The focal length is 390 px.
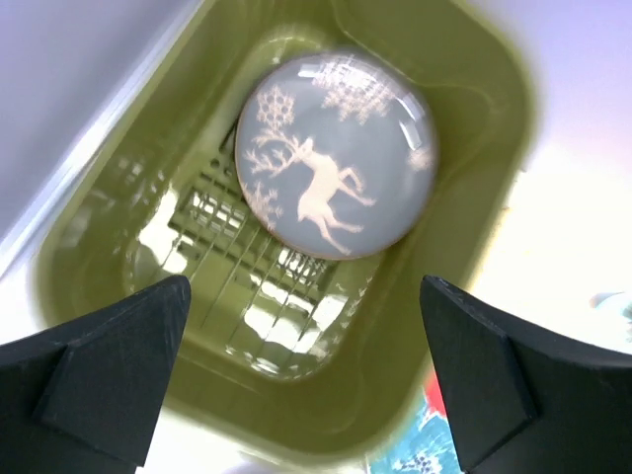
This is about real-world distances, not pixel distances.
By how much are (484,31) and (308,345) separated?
1.169ft

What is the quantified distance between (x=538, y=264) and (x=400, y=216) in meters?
0.264

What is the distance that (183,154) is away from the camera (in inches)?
15.90

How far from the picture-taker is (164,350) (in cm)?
12.7

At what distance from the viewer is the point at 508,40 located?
0.344 meters

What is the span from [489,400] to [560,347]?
0.075 ft

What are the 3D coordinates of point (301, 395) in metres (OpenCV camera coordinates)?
(-0.016, 0.143, 0.359)

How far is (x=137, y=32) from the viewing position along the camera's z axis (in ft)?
1.228

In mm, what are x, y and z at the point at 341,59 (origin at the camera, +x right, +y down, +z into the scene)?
(24, -193, 407)

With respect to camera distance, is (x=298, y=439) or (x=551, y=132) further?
(x=551, y=132)

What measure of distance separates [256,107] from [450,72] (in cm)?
20.3

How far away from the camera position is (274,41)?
16.93 inches

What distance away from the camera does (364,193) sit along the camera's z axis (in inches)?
16.29

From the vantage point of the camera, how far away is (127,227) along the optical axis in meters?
0.367

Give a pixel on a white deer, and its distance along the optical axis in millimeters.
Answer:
(318,191), 403 millimeters

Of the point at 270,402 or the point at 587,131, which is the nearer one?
the point at 270,402

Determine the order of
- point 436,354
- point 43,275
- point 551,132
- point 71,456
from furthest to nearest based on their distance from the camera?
point 551,132 > point 43,275 > point 436,354 > point 71,456

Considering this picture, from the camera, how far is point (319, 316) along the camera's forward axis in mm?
442
